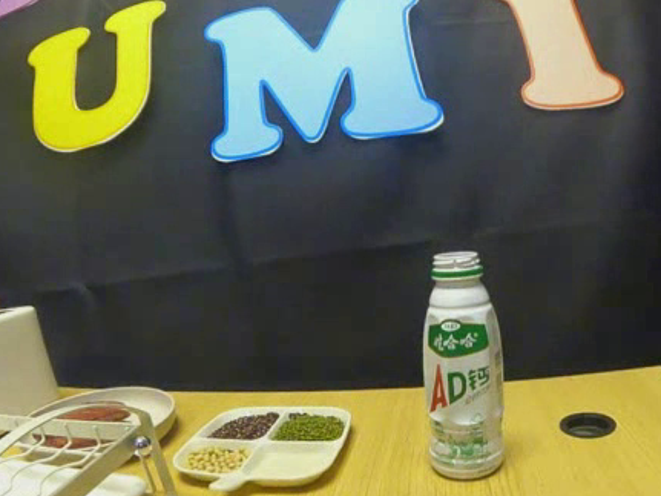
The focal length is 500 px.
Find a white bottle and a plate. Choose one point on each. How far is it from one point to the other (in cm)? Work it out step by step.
White bottle: pixel (463, 327), depth ≈ 35.3 cm
Plate: pixel (286, 461), depth ≈ 42.1 cm
Difference in the image plane ≈ 19.6 cm
Depth difference = 42.1 - 35.3 = 6.8 cm
Straight-line distance = √(difference in the image plane² + depth difference²) = √(19.6² + 6.8²) = 20.7 cm
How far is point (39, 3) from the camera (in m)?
0.63
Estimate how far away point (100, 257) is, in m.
0.71
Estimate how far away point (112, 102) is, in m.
0.67
